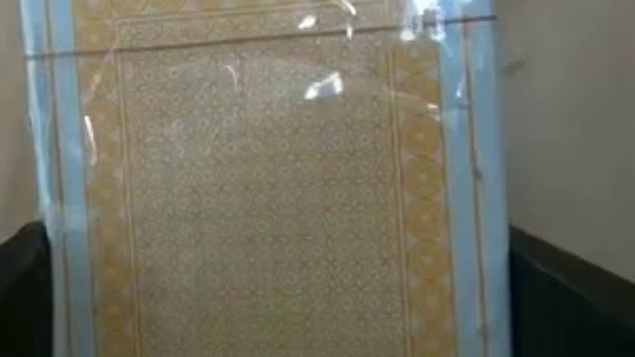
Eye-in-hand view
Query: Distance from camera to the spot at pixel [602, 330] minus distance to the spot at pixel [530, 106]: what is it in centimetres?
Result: -4.9
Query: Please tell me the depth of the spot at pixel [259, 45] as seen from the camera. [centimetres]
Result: 9.2
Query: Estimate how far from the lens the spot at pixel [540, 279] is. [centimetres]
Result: 9.2
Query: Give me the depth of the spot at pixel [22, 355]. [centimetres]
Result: 8.1
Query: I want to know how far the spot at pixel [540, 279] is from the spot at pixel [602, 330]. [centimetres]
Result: 1.2
